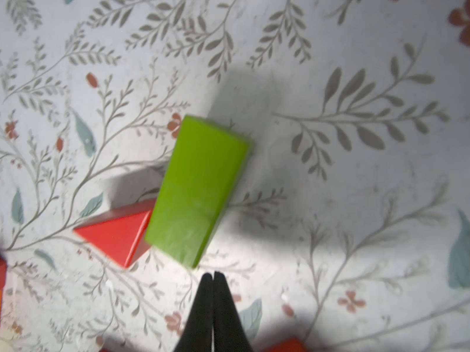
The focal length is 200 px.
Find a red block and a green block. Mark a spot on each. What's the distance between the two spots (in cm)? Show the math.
Red block: pixel (115, 231), depth ≈ 10.3 cm
Green block: pixel (211, 152), depth ≈ 8.1 cm
Gap across the image ≈ 6.2 cm
Depth gap = 10.3 − 8.1 = 2.2 cm
Total distance = √(gap across the image² + depth gap²) = √(6.2² + 2.2²) = 6.6 cm
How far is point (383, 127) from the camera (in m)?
0.09
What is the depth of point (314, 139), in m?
0.10
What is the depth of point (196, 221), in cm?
8.8
